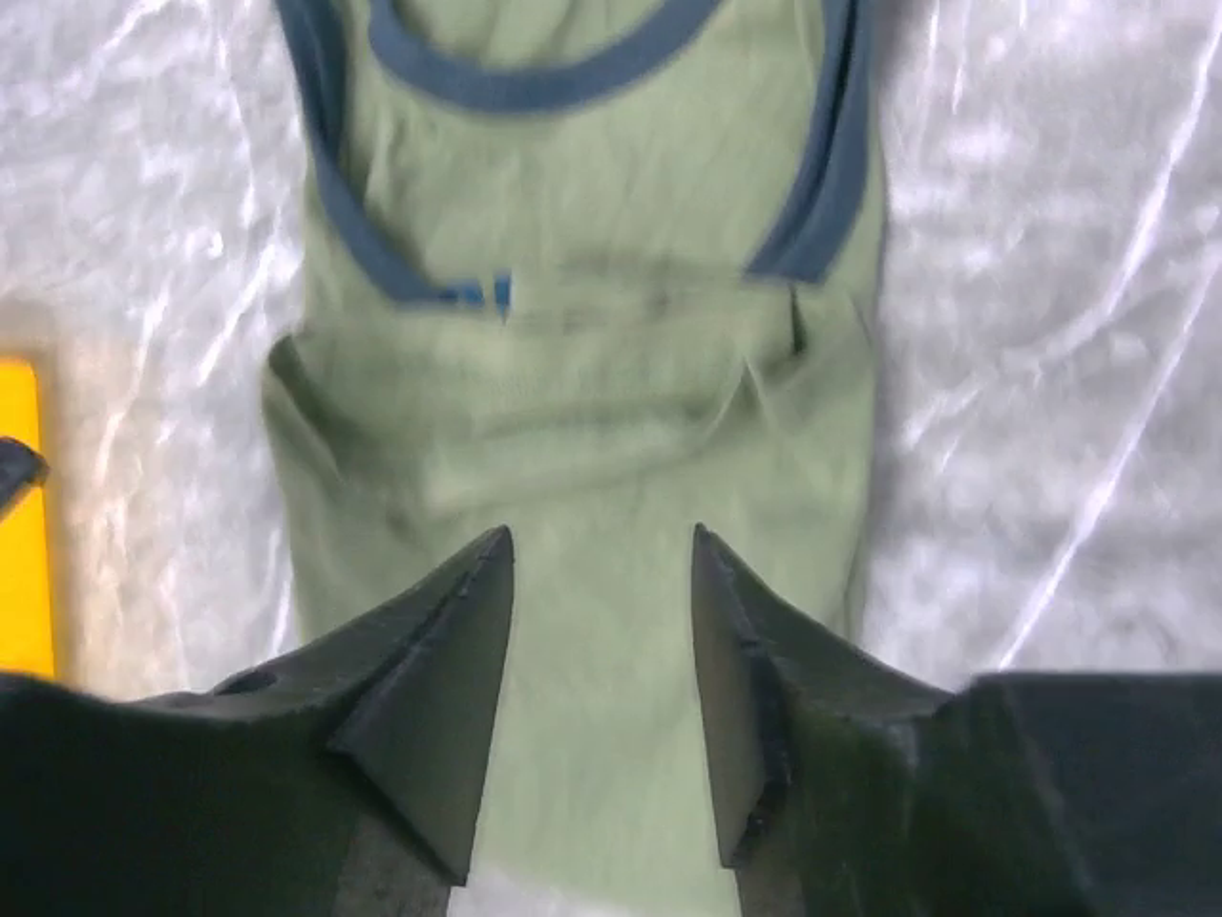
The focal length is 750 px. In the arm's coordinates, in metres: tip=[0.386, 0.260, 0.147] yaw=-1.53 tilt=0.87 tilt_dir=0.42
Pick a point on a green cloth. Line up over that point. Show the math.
Green cloth: pixel (652, 390)
Spot straight below the gripper: (750, 483)
Error right in the picture: about -0.030 m
Error up in the picture: about 0.031 m
Picture right, in the arm's axes = (cos(yaw), sin(yaw)) = (cos(-1.53), sin(-1.53)) = (0.041, -0.999)
Picture up, in the arm's axes = (-sin(yaw), cos(yaw)) = (0.999, 0.041)
Move = error right * picture right + error up * picture up = -0.030 * (0.041, -0.999) + 0.031 * (0.999, 0.041) = (0.030, 0.031) m
Target = tip + move = (0.386, 0.260) + (0.030, 0.031) = (0.416, 0.291) m
Length of the move = sqrt(0.030^2 + 0.031^2) = 0.043 m
Already lined up (within 0.02 m)? 0.043 >= 0.02, so no
